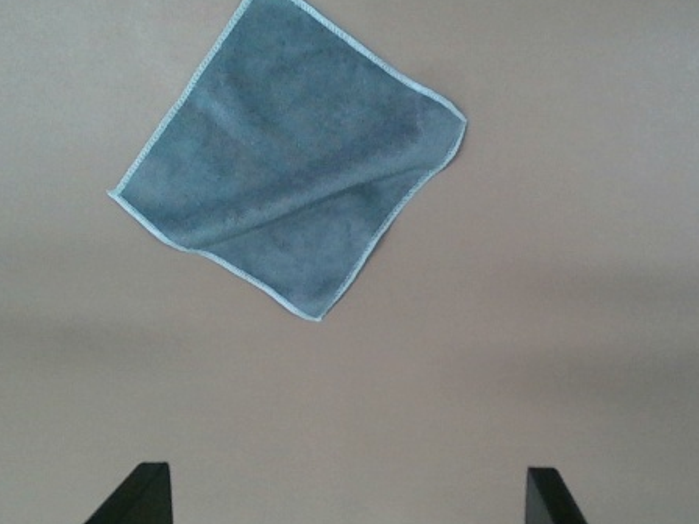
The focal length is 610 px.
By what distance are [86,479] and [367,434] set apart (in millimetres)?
289

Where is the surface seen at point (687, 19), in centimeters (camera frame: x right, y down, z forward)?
(28.4, -20.5, 48.5)

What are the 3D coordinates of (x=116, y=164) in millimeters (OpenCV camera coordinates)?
(-210, -88, 562)

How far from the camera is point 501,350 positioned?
1.817ft

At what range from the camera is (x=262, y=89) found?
534 mm

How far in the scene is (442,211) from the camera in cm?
53.7

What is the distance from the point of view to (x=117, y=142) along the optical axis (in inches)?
21.97

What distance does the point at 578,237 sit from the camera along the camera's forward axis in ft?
1.73

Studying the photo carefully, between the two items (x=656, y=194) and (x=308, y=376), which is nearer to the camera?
(x=656, y=194)

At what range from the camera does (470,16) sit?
0.51m

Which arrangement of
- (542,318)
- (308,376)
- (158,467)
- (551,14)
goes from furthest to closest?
1. (308,376)
2. (542,318)
3. (551,14)
4. (158,467)

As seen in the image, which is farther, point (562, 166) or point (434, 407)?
point (434, 407)

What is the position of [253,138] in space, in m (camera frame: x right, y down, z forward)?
(-0.084, -0.110, 0.542)

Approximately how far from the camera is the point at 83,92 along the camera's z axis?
0.55 meters

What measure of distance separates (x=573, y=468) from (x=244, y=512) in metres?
0.33

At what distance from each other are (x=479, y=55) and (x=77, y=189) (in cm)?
38.2

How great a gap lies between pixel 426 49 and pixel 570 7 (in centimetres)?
12.5

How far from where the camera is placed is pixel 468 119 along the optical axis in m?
0.52

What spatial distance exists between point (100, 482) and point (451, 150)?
0.48 meters

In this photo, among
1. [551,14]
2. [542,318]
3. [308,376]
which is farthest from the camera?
[308,376]

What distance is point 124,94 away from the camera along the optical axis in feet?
1.80

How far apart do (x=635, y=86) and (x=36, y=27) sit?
1.720ft

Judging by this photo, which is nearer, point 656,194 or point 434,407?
point 656,194
